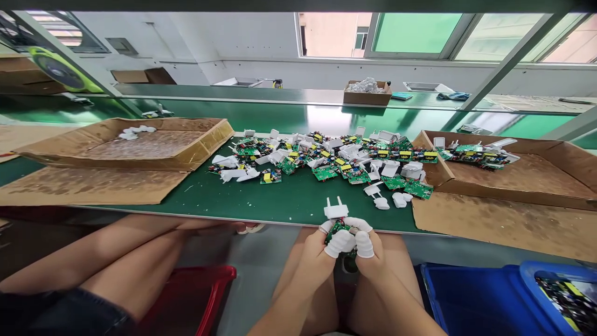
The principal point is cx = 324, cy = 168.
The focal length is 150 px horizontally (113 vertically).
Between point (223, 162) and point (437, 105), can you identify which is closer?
point (223, 162)

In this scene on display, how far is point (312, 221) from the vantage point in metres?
0.28

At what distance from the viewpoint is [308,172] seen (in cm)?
38.6

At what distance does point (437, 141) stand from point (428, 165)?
0.14 m

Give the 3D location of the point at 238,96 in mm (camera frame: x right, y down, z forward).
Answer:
(-878, -975, 1494)

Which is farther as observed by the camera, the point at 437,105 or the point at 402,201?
the point at 437,105

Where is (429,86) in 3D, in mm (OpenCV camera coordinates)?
(887, -917, 1237)

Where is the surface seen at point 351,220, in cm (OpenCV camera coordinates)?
(3.9, 9.8, 20.7)

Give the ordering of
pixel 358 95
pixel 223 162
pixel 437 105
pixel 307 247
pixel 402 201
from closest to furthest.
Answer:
pixel 307 247, pixel 402 201, pixel 223 162, pixel 358 95, pixel 437 105

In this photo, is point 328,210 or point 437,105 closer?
point 328,210

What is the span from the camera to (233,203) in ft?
1.04

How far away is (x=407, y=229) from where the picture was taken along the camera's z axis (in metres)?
0.27

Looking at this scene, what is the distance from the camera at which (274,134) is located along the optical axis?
18.76 inches

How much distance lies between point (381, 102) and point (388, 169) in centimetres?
67.3

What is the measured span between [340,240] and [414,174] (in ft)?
0.91

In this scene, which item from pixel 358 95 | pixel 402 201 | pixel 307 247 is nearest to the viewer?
pixel 307 247

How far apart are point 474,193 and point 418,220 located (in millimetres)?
167

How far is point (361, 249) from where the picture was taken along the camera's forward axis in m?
0.18

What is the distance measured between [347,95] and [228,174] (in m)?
0.80

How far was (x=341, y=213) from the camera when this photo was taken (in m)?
0.21

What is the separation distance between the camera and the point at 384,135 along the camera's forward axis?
40.6 cm

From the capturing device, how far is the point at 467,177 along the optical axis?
376mm

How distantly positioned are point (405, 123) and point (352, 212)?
9.498ft
